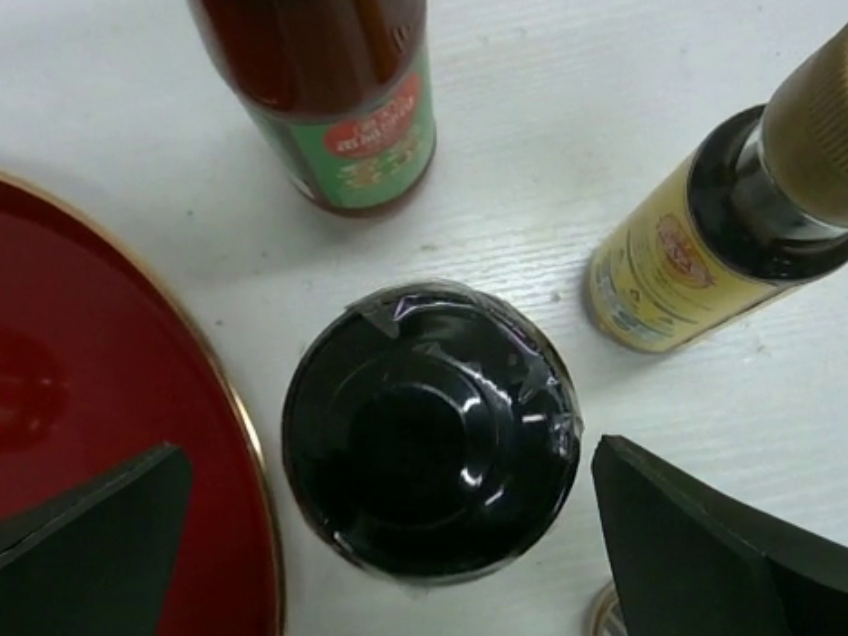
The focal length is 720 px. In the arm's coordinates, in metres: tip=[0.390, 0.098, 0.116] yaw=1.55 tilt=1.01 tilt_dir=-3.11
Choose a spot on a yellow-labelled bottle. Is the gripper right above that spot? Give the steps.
Yellow-labelled bottle: pixel (736, 214)
Where the gripper would land: (388, 457)
Offset right in the image ~ 0.069 m
Offset up in the image ~ 0.044 m
Image right, in the arm's axes = (cos(yaw), sin(yaw)) = (cos(1.55), sin(1.55)) = (0.021, 1.000)
Image up, in the arm's axes = (-sin(yaw), cos(yaw)) = (-1.000, 0.021)
Move = offset right * image right + offset up * image up = 0.069 * (0.021, 1.000) + 0.044 * (-1.000, 0.021) = (-0.043, 0.070) m
Target = tip + move = (0.390, 0.098) + (-0.043, 0.070) = (0.347, 0.168) m
Distance to move = sqrt((-0.043)**2 + 0.070**2) = 0.082 m
Lined up (within 0.02 m)? 0.082 >= 0.02, so no
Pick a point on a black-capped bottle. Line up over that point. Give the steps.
Black-capped bottle: pixel (428, 426)
Where the gripper would land: (388, 457)
Offset right in the image ~ 0.011 m
Offset up in the image ~ 0.004 m
Image right, in the arm's axes = (cos(yaw), sin(yaw)) = (cos(1.55), sin(1.55)) = (0.021, 1.000)
Image up, in the arm's axes = (-sin(yaw), cos(yaw)) = (-1.000, 0.021)
Move = offset right * image right + offset up * image up = 0.011 * (0.021, 1.000) + 0.004 * (-1.000, 0.021) = (-0.004, 0.011) m
Target = tip + move = (0.390, 0.098) + (-0.004, 0.011) = (0.386, 0.109) m
Distance to move = sqrt((-0.004)**2 + 0.011**2) = 0.012 m
Lined up already (within 0.02 m)? 0.012 < 0.02, so yes
